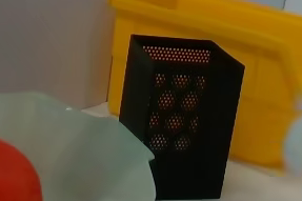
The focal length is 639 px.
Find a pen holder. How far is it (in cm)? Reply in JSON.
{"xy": [181, 117], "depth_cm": 46.7}
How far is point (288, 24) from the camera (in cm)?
66.0
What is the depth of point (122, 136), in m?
0.46
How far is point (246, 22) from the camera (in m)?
0.68
